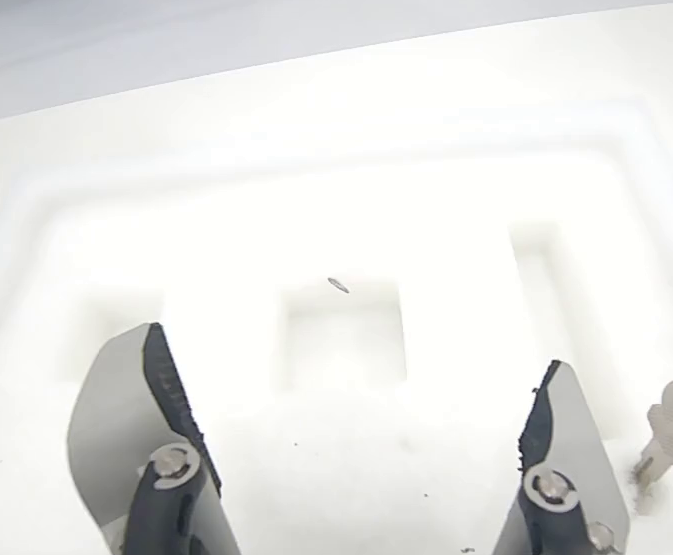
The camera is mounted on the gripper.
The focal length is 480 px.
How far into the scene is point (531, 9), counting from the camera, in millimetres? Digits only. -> 1424
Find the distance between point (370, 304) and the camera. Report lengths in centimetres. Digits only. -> 19.2
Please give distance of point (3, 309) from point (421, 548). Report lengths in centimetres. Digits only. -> 18.4
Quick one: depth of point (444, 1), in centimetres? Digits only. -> 151.7
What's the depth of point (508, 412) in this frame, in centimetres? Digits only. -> 14.3
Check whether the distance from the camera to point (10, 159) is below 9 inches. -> nope
